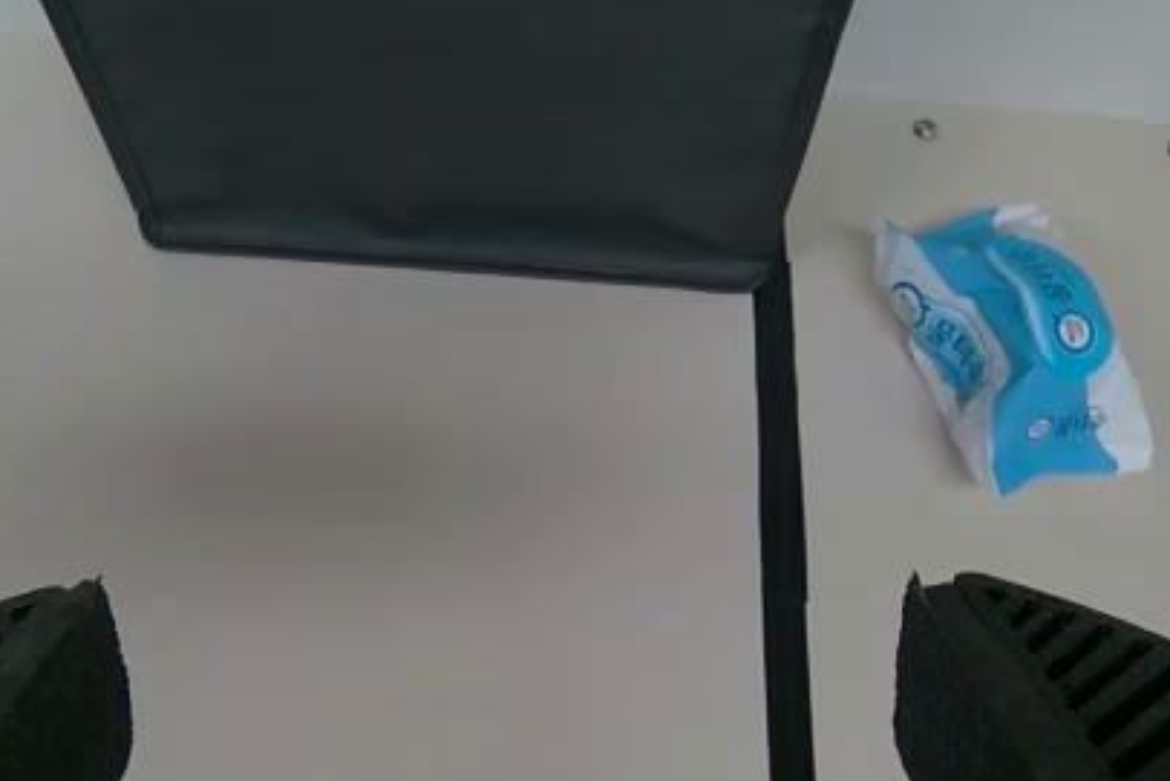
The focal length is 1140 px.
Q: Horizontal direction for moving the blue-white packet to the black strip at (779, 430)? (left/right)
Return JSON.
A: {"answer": "left"}
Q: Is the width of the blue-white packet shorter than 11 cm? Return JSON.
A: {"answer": true}
